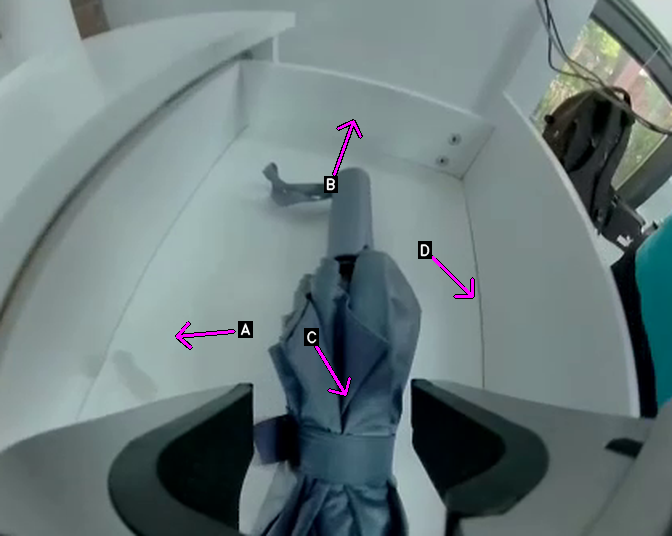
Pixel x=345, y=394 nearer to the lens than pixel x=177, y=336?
yes
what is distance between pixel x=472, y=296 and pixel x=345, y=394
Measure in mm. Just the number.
179
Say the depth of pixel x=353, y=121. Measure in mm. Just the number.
268
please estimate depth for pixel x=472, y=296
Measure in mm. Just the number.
214
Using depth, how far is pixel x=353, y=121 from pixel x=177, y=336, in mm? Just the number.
289
